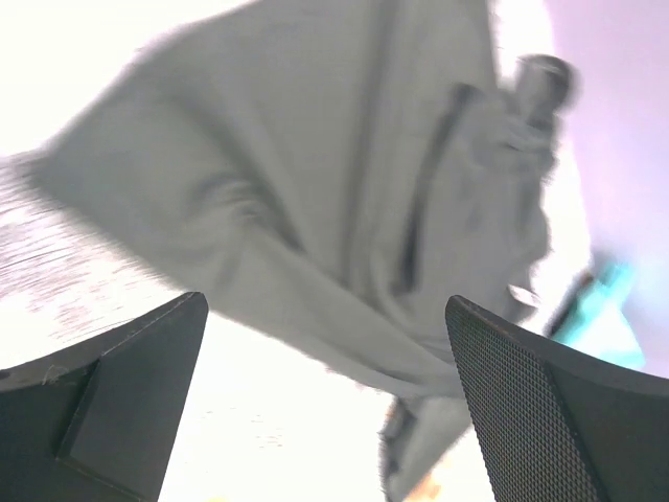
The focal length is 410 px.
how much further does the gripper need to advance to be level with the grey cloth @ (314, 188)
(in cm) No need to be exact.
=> About 15 cm.
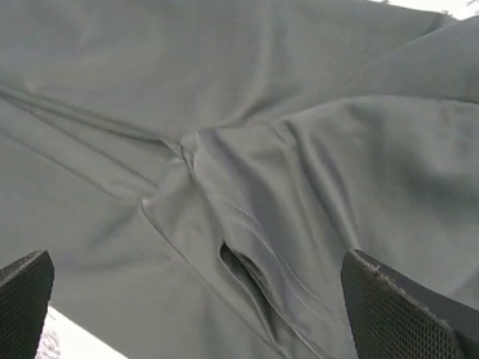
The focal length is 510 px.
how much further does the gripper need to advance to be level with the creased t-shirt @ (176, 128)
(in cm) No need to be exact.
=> About 14 cm.
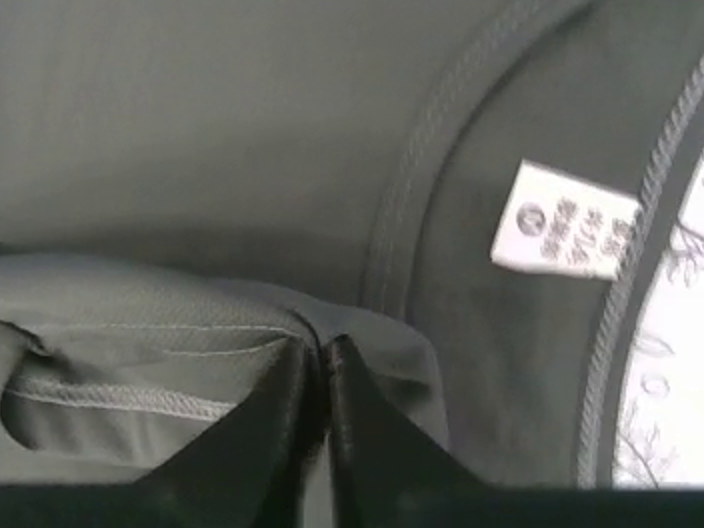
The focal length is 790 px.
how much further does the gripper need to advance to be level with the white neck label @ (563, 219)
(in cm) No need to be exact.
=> About 5 cm.
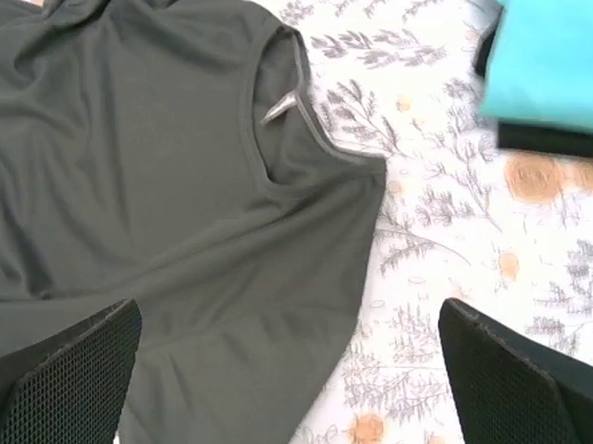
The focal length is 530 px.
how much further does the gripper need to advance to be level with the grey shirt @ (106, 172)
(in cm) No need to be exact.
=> About 23 cm.
